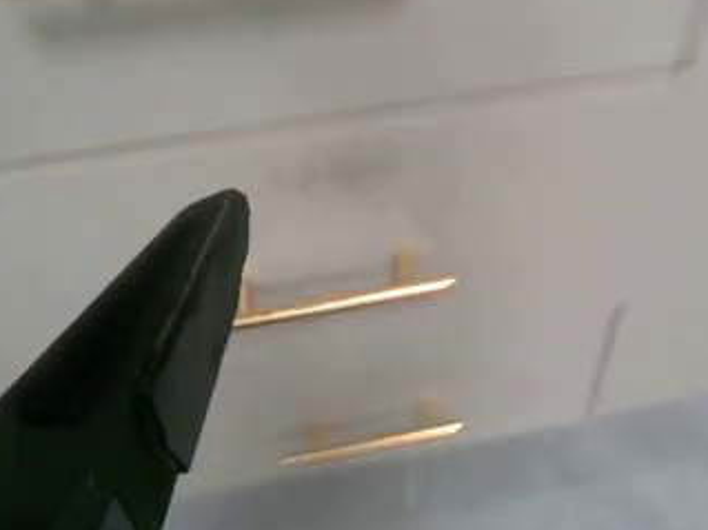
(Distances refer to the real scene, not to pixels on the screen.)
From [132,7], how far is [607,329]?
0.43 m

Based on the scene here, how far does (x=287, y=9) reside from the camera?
0.30 m

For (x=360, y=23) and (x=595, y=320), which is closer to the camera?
(x=360, y=23)

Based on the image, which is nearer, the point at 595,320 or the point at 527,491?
the point at 595,320

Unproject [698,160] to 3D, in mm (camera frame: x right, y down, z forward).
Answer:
(207, -63, 411)

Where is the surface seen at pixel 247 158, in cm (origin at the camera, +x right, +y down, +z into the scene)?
(-5.1, -5.3, 36.8)

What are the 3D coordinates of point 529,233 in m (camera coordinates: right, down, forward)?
(0.110, -0.020, 0.446)

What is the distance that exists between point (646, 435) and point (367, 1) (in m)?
0.68

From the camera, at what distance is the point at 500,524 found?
0.79 meters

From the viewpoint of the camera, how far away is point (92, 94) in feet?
1.07

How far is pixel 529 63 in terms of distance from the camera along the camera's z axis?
1.117 ft

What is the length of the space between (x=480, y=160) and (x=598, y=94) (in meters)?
0.07

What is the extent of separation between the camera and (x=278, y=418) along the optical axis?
62.3 cm

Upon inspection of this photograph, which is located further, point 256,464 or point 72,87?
point 256,464

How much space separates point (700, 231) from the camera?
0.47m

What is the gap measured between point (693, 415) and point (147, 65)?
0.74 metres

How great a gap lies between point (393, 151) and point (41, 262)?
7.61 inches

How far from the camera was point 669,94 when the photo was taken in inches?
14.40

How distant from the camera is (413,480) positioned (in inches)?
32.60

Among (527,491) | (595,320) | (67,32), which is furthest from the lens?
(527,491)

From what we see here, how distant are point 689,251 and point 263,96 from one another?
1.059 ft

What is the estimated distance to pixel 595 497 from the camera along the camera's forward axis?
30.91 inches

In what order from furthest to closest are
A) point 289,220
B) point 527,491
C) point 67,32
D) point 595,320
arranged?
point 527,491 → point 595,320 → point 289,220 → point 67,32
